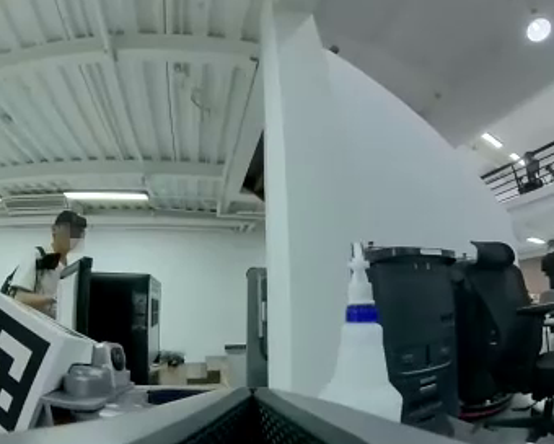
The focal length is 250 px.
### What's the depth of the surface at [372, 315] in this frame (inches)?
about 7.7 inches

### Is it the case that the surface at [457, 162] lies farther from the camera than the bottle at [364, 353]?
yes

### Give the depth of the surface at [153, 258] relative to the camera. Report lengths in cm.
about 373.5 centimeters

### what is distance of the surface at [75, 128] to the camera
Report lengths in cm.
about 206.5 centimeters

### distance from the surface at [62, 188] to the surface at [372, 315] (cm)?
about 438.3 centimeters

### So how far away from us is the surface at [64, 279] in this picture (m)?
about 0.658 meters

